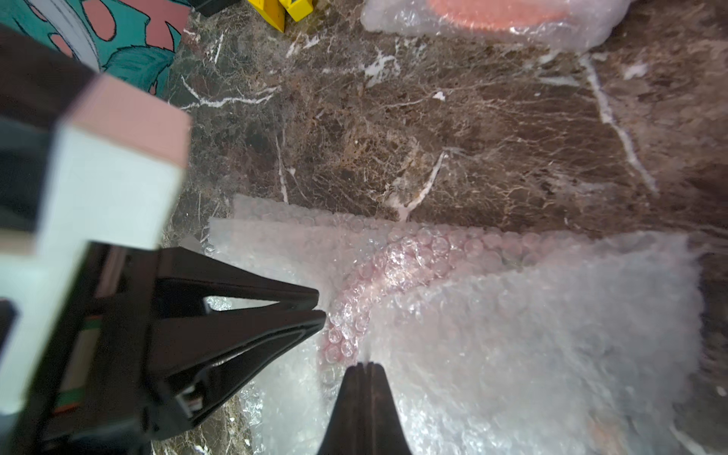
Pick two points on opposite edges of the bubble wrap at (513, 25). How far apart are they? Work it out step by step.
Physical span ≈ 14.6 cm
Opposite edges: (363, 25), (615, 25)
Apparent span = 615 − 363 = 252 px
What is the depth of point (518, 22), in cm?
14.1
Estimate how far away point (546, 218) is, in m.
0.143
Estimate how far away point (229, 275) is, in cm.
13.4
